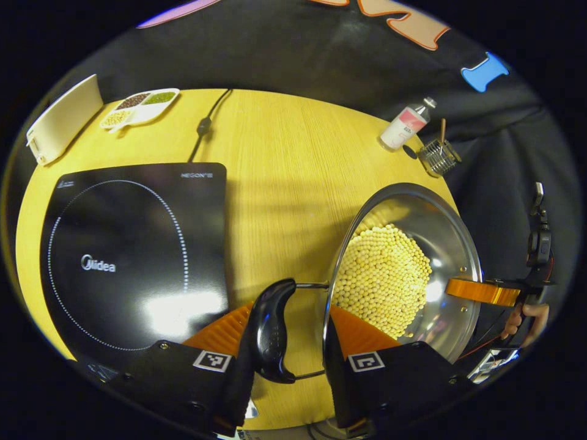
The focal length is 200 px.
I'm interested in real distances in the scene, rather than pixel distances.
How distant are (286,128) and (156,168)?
249 mm

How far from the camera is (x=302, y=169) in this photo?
29.8 cm

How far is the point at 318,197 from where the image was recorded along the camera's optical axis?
11.13 inches

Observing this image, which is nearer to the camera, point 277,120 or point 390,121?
point 277,120

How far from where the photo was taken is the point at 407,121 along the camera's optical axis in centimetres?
31.3

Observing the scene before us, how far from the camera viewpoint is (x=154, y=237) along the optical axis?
146mm

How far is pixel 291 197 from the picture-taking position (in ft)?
0.885

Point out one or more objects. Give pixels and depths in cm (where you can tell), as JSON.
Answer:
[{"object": "steel pot", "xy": [440, 238], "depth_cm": 21.1}, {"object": "black induction cooktop", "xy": [132, 256], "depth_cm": 13.1}, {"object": "white box", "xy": [62, 118]}]

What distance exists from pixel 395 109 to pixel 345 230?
0.475 metres

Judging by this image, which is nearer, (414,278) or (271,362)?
(271,362)

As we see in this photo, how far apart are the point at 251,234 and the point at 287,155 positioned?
16.0 cm

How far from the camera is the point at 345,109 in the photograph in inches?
17.04

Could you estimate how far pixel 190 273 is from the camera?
0.478 feet

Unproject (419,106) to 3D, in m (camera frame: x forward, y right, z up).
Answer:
(0.279, 0.265, 0.273)

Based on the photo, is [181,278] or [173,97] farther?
[173,97]

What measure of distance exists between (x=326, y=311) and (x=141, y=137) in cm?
38.5

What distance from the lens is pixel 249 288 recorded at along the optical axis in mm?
201

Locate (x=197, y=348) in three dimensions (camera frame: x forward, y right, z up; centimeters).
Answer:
(7.0, -4.9, -7.4)
